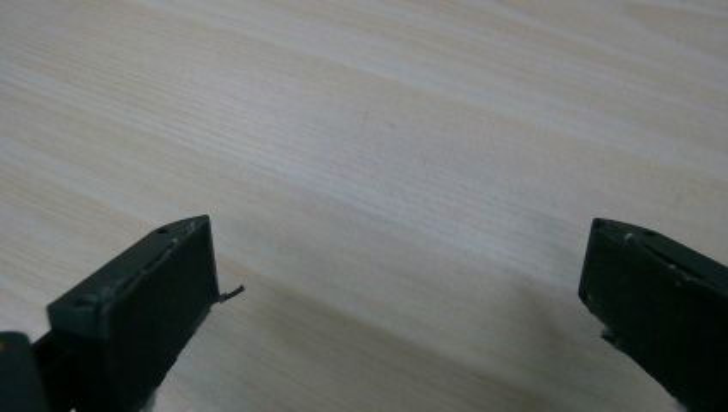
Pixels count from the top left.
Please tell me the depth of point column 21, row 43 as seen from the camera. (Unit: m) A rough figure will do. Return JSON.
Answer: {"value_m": 0.15}
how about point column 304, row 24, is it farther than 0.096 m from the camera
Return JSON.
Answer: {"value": true}
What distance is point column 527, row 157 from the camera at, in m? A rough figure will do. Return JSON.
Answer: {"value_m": 0.12}
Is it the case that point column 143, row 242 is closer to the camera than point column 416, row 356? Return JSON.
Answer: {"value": true}
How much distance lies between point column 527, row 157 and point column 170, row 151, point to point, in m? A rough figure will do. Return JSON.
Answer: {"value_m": 0.12}
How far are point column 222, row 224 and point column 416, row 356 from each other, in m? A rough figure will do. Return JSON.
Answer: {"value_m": 0.07}
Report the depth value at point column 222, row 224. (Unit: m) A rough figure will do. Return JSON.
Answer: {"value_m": 0.12}
